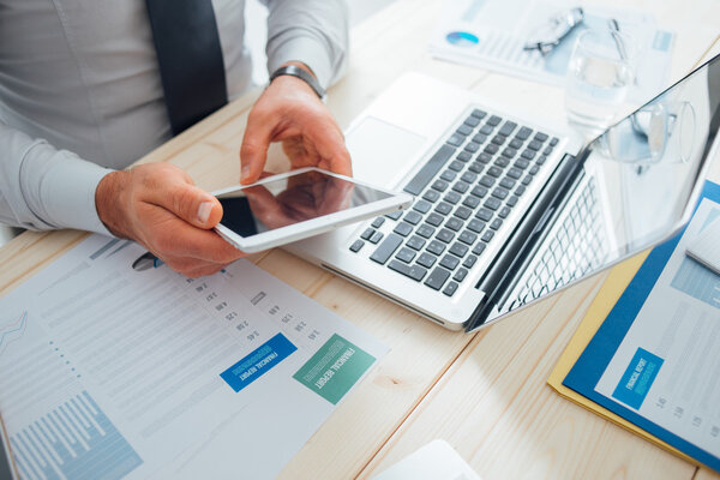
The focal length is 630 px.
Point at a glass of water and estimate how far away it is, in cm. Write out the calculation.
Location: (599, 79)
Opposite edges: (586, 137), (610, 29)
Apparent size = sqrt((610 - 586)^2 + (137 - 29)^2) = 111 px
Actual size: about 14.6 cm
Depth = focal length * actual size / apparent size = 630 * 14.6 / 111 = 82.9 cm
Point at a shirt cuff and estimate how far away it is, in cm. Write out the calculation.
Location: (73, 193)
Opposite edges: (64, 151), (82, 229)
Apparent size = sqrt((82 - 64)^2 + (229 - 151)^2) = 80 px
Actual size: about 8.7 cm
Depth = focal length * actual size / apparent size = 630 * 8.7 / 80 = 68.5 cm
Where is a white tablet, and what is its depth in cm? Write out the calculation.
Location: (298, 207)
Opposite edges: (219, 223), (408, 195)
Apparent size = sqrt((408 - 219)^2 + (223 - 195)^2) = 191 px
Actual size: about 18.8 cm
Depth = focal length * actual size / apparent size = 630 * 18.8 / 191 = 62.0 cm
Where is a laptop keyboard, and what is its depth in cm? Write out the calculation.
Location: (460, 201)
Opposite edges: (395, 270), (527, 129)
Apparent size = sqrt((527 - 395)^2 + (270 - 129)^2) = 193 px
Actual size: about 21.5 cm
Depth = focal length * actual size / apparent size = 630 * 21.5 / 193 = 70.2 cm
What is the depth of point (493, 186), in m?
0.721
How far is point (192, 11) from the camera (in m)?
0.804
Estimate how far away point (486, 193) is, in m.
0.713
